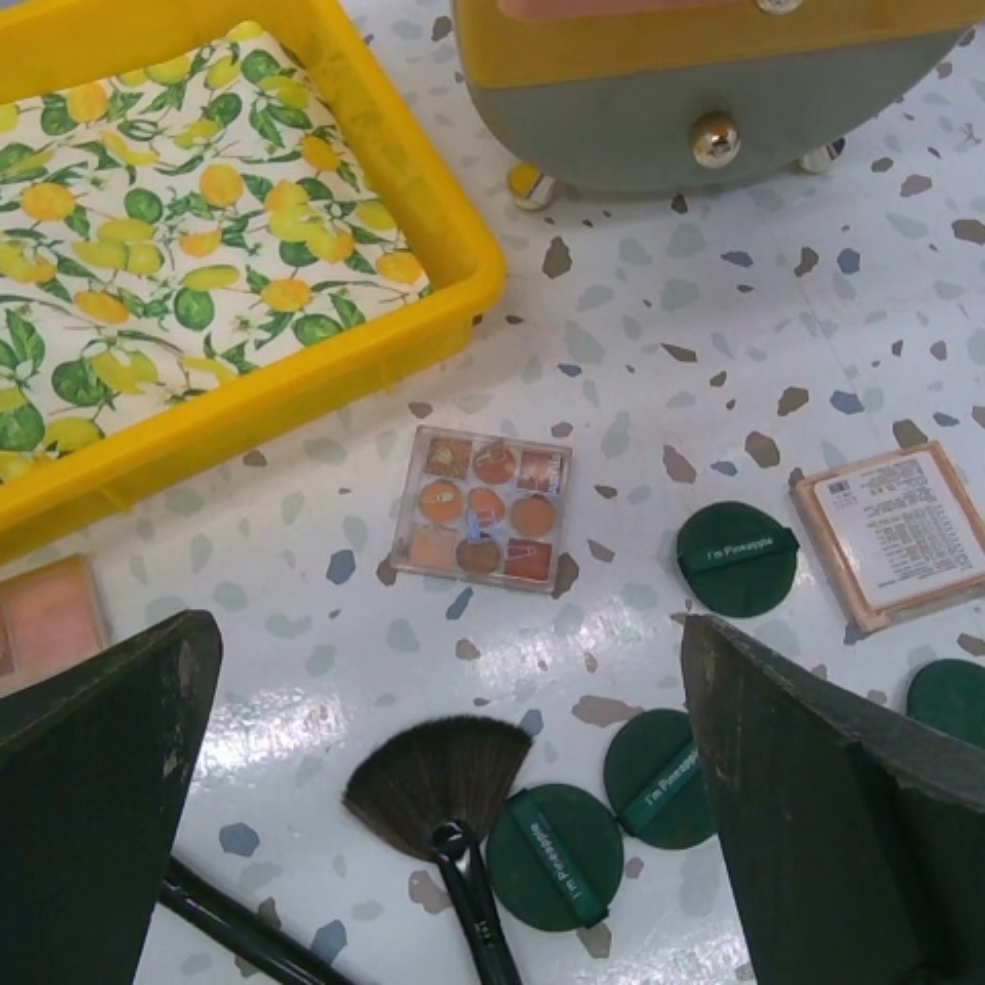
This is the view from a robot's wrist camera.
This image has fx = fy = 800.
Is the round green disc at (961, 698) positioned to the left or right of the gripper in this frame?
right
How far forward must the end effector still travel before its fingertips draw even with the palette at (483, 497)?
approximately 154 millimeters
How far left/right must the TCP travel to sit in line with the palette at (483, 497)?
5 millimeters right
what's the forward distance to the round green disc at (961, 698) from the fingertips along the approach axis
approximately 73 millimeters
